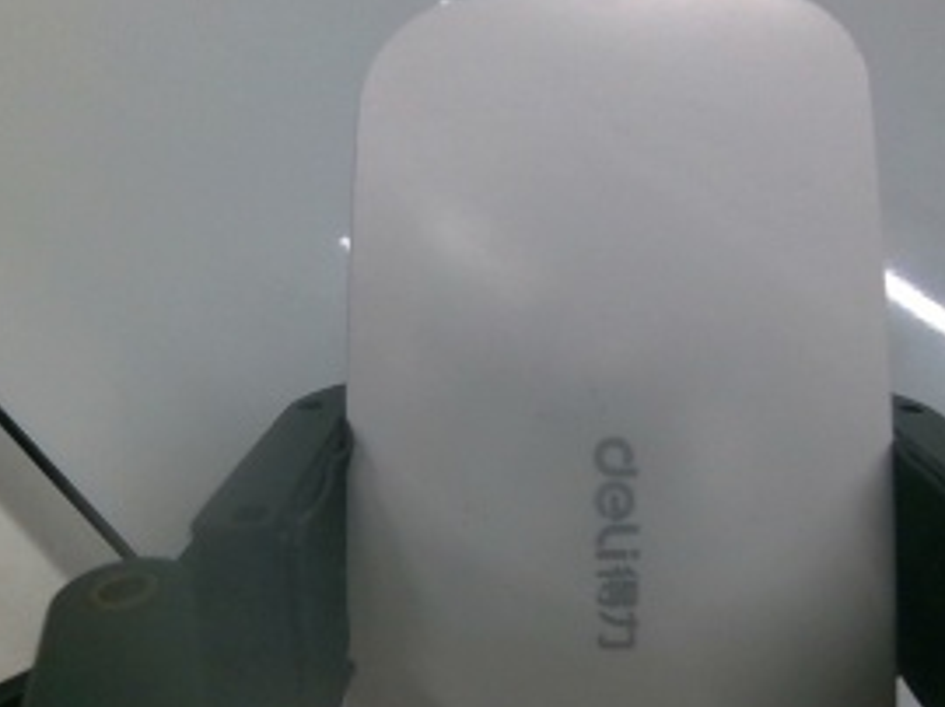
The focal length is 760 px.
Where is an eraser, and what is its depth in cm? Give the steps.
Pixel: (624, 404)
Edge pixels: (348, 395), (887, 395)
Apparent size = 887 - 348 = 539 px
Actual size ≈ 5.9 cm
Depth = focal length * actual size / apparent size = 760 * 5.9 / 539 = 8.3 cm
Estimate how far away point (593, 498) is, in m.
0.08
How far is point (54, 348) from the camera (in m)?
0.17
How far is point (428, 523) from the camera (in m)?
0.08
